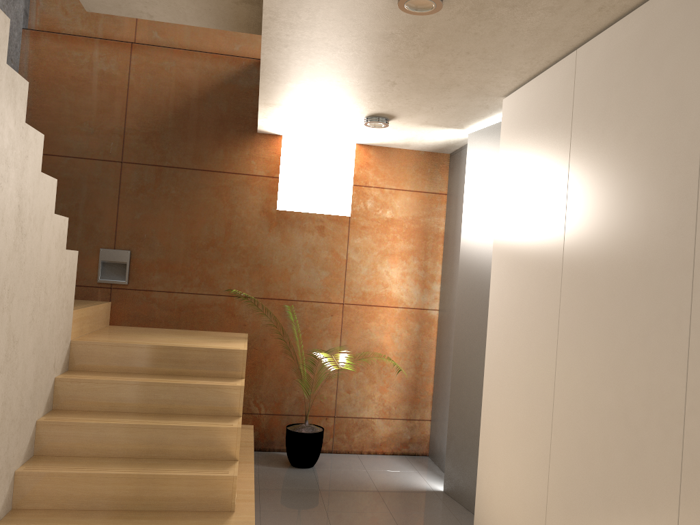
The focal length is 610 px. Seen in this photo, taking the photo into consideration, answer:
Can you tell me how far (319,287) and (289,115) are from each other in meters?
1.40

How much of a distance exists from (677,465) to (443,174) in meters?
3.49

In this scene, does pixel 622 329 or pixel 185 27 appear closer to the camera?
pixel 622 329

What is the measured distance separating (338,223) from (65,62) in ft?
7.91

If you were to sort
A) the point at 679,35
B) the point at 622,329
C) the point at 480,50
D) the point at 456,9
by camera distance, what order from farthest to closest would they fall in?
the point at 480,50 > the point at 456,9 > the point at 622,329 > the point at 679,35

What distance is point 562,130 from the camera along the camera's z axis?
275 cm

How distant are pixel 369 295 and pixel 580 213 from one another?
2588 mm

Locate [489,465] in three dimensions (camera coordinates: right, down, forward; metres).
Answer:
(0.75, 1.09, 3.27)

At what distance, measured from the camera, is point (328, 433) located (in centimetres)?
490

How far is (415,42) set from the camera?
278cm

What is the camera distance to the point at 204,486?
9.96 ft

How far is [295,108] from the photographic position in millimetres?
4044

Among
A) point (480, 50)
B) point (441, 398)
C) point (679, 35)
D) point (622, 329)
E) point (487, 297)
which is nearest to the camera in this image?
point (679, 35)

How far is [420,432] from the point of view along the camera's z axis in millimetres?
5020

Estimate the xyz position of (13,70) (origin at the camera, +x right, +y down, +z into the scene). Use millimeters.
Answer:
(-1399, -797, 2519)

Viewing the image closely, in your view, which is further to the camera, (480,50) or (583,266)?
(480,50)

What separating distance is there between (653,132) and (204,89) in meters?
3.58

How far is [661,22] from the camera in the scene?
6.95 ft

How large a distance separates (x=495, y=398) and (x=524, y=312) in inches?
21.8

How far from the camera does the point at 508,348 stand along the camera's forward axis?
314cm

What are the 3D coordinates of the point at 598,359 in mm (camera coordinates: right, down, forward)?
(958, 373, 2337)

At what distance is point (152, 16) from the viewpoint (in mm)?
3454

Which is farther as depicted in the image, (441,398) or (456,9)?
(441,398)
